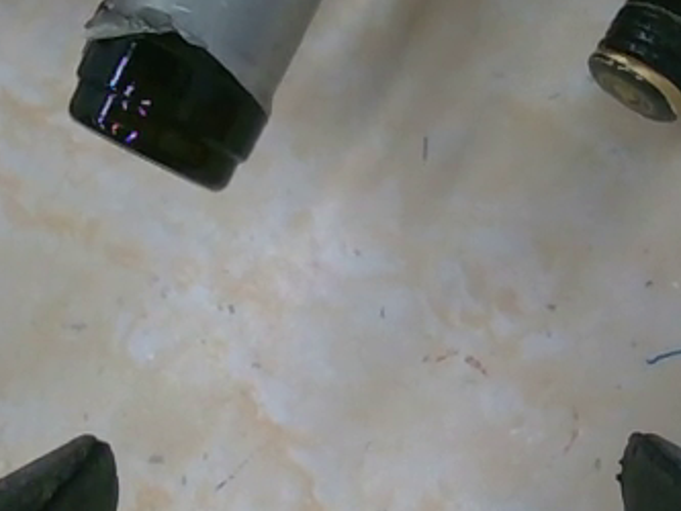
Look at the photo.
Suppose the picture is shown in a mirror. Does the bottle @ (x=197, y=29) then appear on the right?
yes
After a quarter turn to the left, which edge would the black cap @ (x=160, y=101) be closer to, the top or bottom?
bottom
